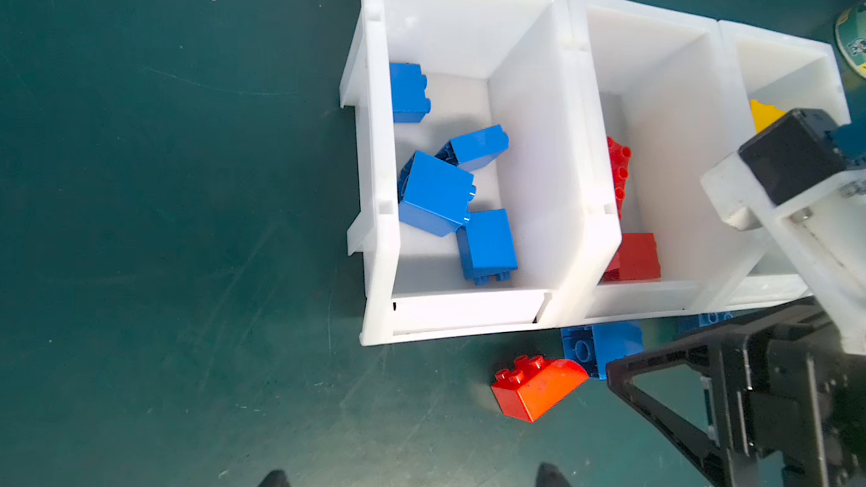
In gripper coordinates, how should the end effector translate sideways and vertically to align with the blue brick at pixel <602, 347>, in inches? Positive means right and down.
[4.8, 3.7]
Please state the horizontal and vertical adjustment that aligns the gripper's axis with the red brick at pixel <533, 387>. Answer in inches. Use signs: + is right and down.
[2.8, 3.9]
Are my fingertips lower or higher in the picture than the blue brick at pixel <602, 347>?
lower
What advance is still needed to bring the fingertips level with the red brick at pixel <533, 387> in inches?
4.6
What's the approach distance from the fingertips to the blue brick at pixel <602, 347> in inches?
5.6
